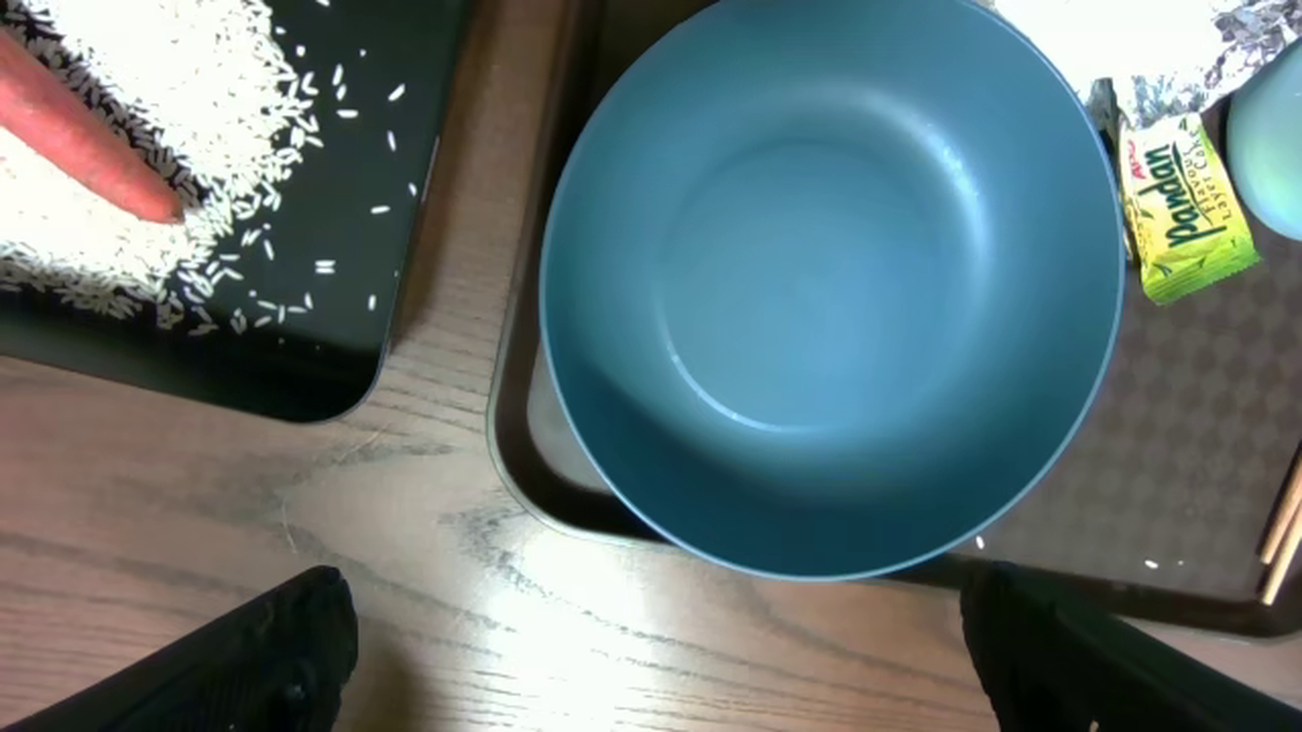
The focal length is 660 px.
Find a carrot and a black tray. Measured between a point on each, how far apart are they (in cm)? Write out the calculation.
Carrot: at (47, 118), depth ≈ 20.7 cm
Black tray: at (1160, 489), depth ≈ 30.2 cm
Offset across the image ≈ 44.6 cm
Depth offset = 30.2 − 20.7 = 9.5 cm
Total distance = √(offset across the image² + depth offset²) = √(44.6² + 9.5²) = 45.6 cm
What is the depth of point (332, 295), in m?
0.246
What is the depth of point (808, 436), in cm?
27.5
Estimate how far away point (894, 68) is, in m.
0.233
